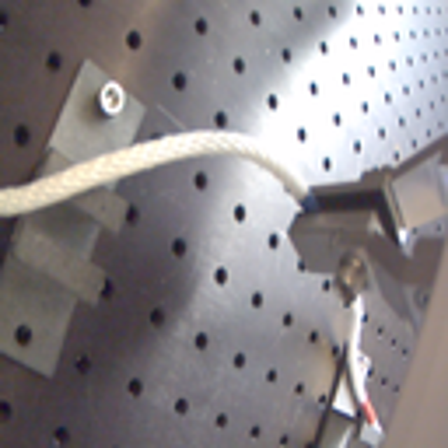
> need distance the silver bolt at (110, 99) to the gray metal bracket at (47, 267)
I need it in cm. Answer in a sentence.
The silver bolt at (110, 99) and the gray metal bracket at (47, 267) sit about 5.5 cm from each other.
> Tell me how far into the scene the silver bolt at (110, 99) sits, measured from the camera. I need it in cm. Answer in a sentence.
From the lens, the silver bolt at (110, 99) is about 12.8 cm away.
